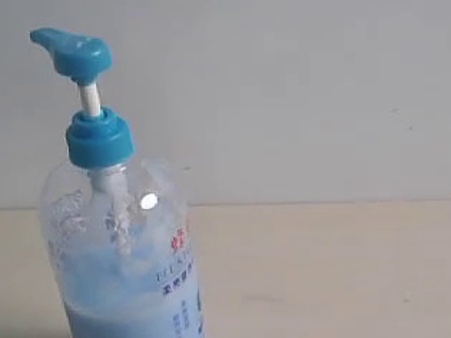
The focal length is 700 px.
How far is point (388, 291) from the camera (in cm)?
58.7
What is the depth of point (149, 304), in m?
0.424
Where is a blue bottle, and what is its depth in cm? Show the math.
Location: (128, 287)
Edges: (43, 237), (186, 213)
Size in pixels = √((186 − 43)² + (237 − 213)²) = 145 px
Real size ≈ 8.6 cm
Depth = focal length × real size ÷ size in pixels = 700 × 8.6 ÷ 145 = 41.5 cm
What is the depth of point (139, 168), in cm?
40.7
